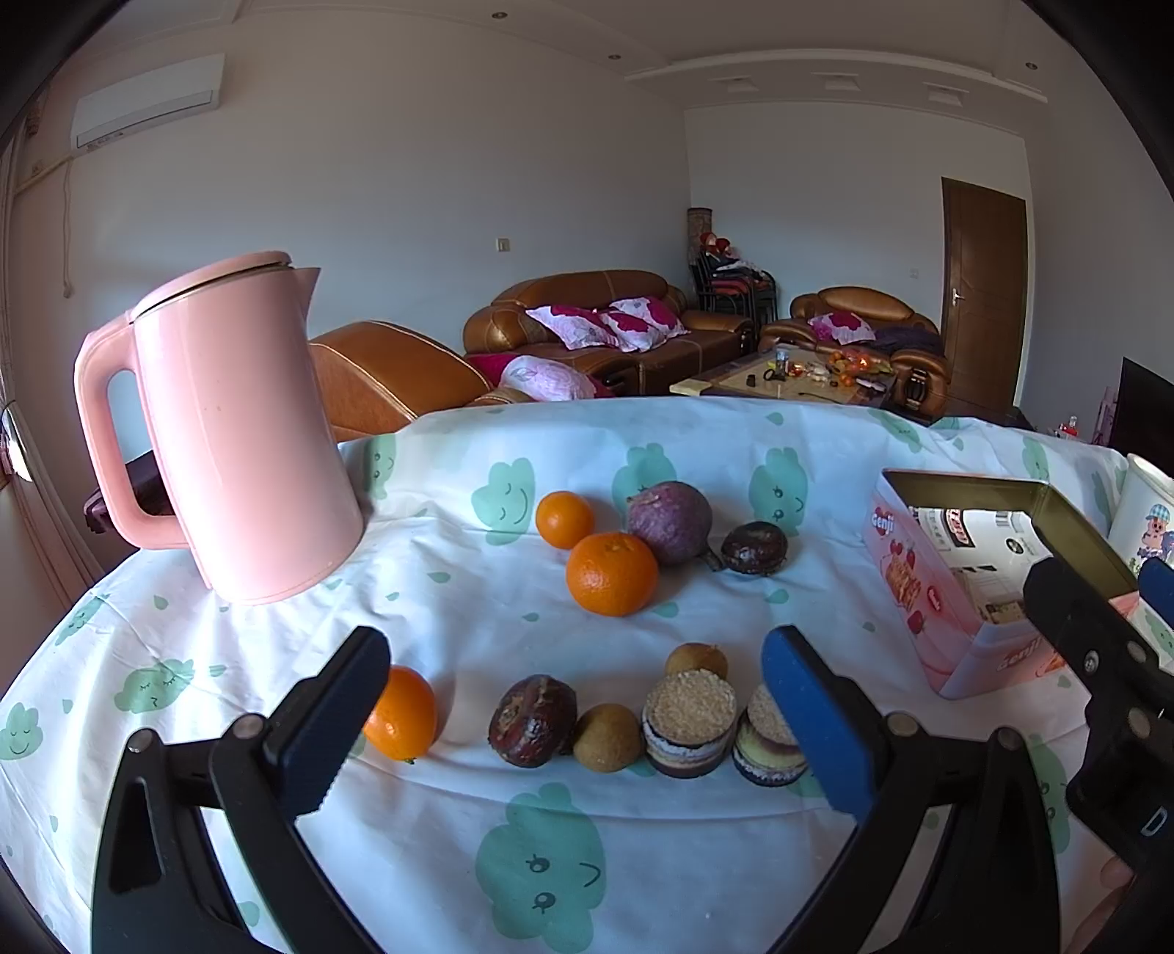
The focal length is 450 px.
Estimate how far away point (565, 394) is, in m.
1.284
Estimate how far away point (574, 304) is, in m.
2.656
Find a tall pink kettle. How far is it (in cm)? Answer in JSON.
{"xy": [266, 518], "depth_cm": 23.2}
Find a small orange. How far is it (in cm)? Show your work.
Position in the image: (564, 518)
Opposite edges: (540, 536), (585, 500)
Span in pixels = √((585 − 540)² + (536 − 500)²) = 58 px
Actual span ≈ 3.5 cm
Depth = focal length × actual span ÷ span in pixels = 450 × 3.5 ÷ 58 = 27.2 cm
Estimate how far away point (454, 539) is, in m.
0.290
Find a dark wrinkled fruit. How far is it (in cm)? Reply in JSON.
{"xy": [532, 726], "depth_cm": 14.0}
